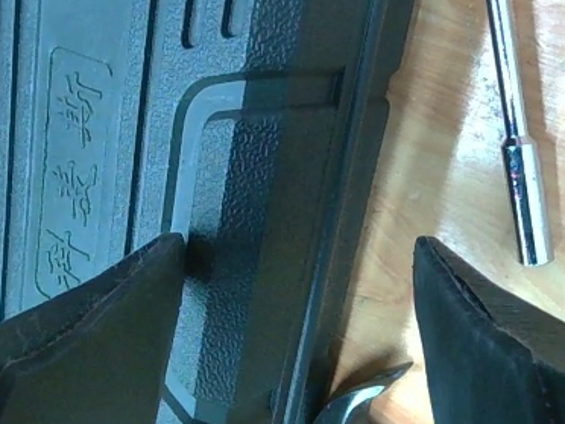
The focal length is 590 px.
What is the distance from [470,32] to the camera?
6.42 inches

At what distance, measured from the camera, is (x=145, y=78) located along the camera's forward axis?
15.1 centimetres

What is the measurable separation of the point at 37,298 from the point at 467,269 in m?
0.143

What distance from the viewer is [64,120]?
0.175 m

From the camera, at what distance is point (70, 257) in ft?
0.604

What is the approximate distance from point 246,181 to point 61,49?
76 mm

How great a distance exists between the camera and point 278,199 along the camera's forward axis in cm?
13.9

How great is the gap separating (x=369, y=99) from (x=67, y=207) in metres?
0.095

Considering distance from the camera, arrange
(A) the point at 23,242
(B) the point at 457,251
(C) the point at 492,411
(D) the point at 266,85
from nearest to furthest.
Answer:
(C) the point at 492,411 → (D) the point at 266,85 → (B) the point at 457,251 → (A) the point at 23,242

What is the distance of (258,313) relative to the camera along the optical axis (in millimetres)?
150

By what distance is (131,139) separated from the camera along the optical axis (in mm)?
158

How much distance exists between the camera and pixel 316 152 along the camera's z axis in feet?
0.466

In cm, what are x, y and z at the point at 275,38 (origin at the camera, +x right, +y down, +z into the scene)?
(-0.1, -3.8, 12.7)

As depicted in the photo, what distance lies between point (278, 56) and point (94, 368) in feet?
0.237

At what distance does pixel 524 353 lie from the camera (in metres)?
0.077

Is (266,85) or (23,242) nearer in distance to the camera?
(266,85)

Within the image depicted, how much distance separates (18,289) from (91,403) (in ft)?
0.417

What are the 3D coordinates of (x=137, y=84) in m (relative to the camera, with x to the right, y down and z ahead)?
(-0.037, -0.033, 0.153)

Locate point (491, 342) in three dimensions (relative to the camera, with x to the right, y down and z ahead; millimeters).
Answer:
(29, 18, 83)

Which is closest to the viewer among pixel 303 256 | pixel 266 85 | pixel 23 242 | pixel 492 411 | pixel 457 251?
pixel 492 411

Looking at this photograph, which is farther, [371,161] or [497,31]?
[371,161]

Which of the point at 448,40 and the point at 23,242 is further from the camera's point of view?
the point at 23,242
